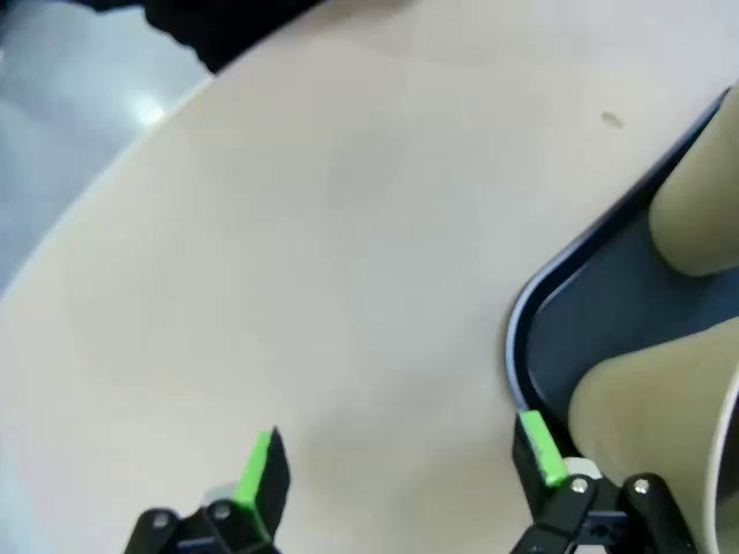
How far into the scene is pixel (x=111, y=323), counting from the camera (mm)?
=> 288 mm
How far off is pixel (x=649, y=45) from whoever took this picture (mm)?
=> 247 mm
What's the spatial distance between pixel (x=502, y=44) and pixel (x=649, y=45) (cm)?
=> 13.0 cm
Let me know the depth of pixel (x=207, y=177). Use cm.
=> 29.4 cm
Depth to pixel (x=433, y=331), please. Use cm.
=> 24.2 cm
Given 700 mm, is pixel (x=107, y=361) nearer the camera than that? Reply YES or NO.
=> YES
